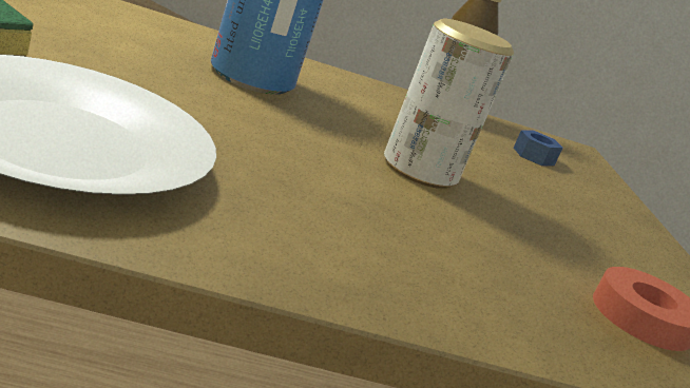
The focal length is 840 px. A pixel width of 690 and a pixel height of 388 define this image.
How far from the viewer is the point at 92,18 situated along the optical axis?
0.777m

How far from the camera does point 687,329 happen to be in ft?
1.787

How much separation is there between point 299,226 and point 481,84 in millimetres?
198

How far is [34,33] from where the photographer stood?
0.689 m

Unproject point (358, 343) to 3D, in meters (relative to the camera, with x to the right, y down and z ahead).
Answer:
(0.007, 0.079, 0.446)

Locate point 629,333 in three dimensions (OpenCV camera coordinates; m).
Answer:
(0.185, 0.091, 0.551)

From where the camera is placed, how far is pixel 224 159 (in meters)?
0.586

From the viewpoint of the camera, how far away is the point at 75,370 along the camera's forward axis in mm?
1446

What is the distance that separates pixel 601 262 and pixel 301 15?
0.320 meters

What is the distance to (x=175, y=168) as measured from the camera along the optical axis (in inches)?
20.38

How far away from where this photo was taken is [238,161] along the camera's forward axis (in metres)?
0.591

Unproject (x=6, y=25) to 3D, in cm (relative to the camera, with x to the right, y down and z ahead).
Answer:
(-24.8, -12.4, 61.0)

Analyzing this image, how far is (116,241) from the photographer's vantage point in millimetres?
442

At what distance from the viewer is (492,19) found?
2.756ft
